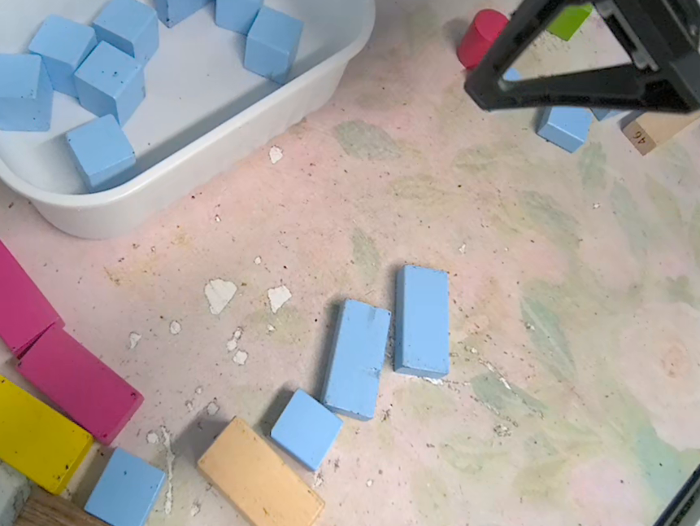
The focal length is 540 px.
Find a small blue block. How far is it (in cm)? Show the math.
Pixel: (123, 497)
Opposite edges: (99, 478), (153, 506)
Apparent size = √((153 − 99)² + (506 − 478)²) = 61 px
Real size ≈ 2.9 cm
Distance = focal length × real size / apparent size = 540 × 2.9 / 61 = 25.7 cm
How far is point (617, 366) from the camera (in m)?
0.349
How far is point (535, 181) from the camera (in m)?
0.390
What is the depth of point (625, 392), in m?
0.343
